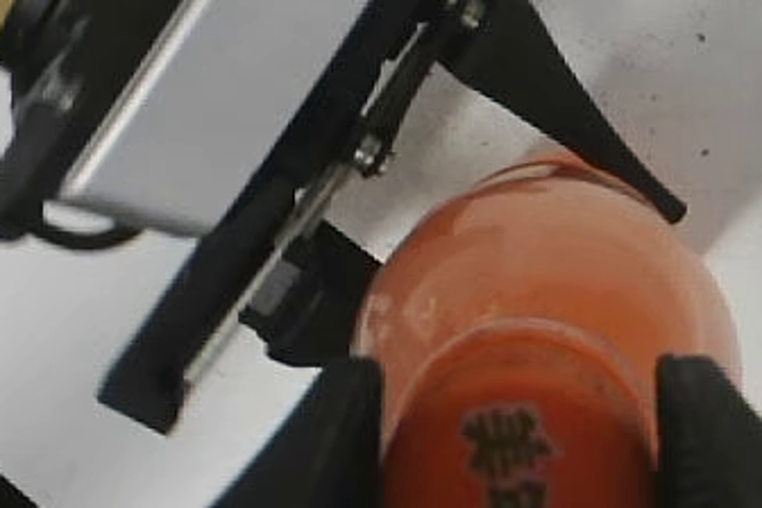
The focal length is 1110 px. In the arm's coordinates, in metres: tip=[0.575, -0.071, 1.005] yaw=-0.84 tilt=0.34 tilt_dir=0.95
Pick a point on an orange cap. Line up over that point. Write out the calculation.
Orange cap: pixel (511, 493)
Going straight down, the gripper lands at: (522, 446)
Gap right in the picture ≈ 0.000 m
Gap up in the picture ≈ -0.001 m
Picture right, in the arm's axes = (cos(yaw), sin(yaw)) = (cos(-0.84), sin(-0.84)) = (0.667, -0.745)
Picture up, in the arm's axes = (-sin(yaw), cos(yaw)) = (0.745, 0.667)
Move = gap right × picture right + gap up × picture up = 0.000 × (0.667, -0.745) + (-0.001) × (0.745, 0.667) = (-0.001, -0.001) m
Target = tip + move = (0.575, -0.071) + (-0.001, -0.001) = (0.574, -0.072) m
Distance to move = √((-0.001)² + (-0.001)²) = 0.001 m
Lined up before moving (within 0.02 m)? 0.001 < 0.02, so yes
